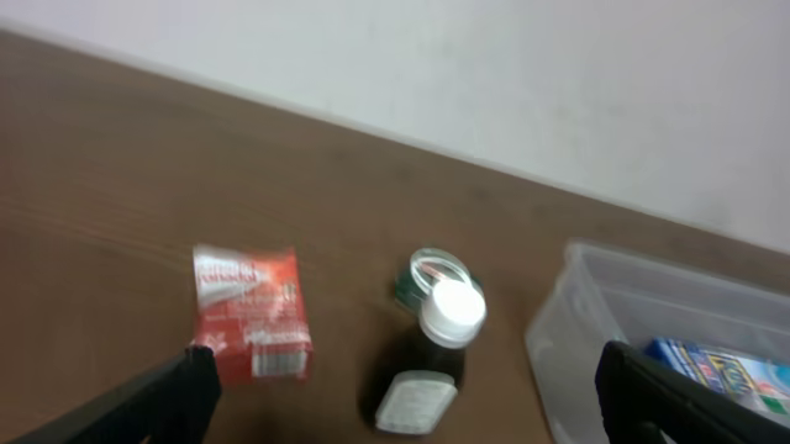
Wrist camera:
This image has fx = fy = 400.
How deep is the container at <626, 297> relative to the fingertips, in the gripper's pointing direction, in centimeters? ~19.2 centimeters.
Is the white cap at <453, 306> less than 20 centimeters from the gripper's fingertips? Yep.
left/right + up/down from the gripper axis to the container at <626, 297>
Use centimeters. Right by 18.4 centimeters and down by 12.3 centimeters.
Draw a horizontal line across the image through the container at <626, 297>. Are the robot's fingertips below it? Yep.
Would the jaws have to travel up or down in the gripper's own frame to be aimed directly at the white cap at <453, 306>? Down.
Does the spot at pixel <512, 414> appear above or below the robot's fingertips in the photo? Below.
